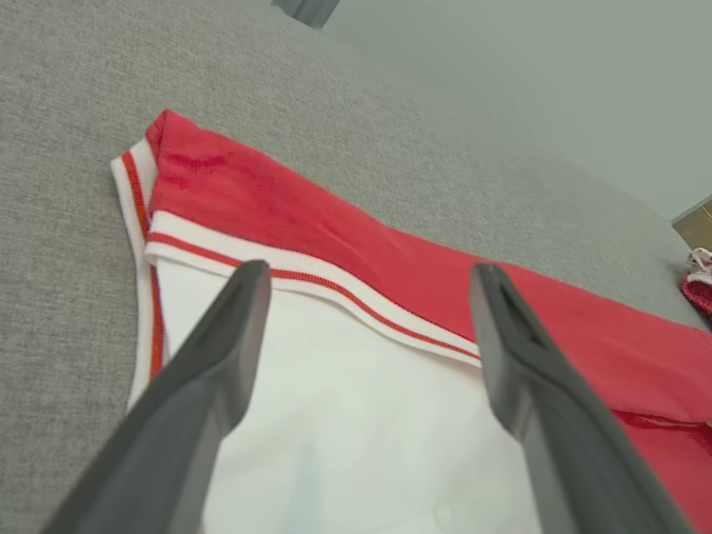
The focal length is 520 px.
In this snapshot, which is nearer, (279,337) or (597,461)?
(597,461)

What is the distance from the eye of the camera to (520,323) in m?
0.088

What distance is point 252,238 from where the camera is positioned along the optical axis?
0.619ft

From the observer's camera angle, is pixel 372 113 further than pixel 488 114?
No

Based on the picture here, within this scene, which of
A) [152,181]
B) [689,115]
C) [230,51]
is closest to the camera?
[152,181]

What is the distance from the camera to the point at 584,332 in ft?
0.997

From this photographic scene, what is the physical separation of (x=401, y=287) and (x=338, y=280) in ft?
0.113

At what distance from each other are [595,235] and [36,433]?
0.425 meters

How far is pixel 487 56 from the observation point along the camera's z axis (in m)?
0.749

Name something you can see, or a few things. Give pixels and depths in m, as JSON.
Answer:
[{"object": "white panel", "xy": [354, 414], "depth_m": 0.180}]

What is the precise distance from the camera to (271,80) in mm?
280

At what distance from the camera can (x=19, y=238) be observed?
153 mm

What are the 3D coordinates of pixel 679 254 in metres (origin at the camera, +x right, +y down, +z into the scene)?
(0.368, -0.015, 0.575)

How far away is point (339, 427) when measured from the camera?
175mm

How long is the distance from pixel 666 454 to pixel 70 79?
1.172 feet

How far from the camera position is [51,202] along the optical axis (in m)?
0.165

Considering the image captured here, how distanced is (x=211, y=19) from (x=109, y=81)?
4.14 inches

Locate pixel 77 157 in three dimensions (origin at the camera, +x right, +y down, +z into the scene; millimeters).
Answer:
(-99, -39, 180)
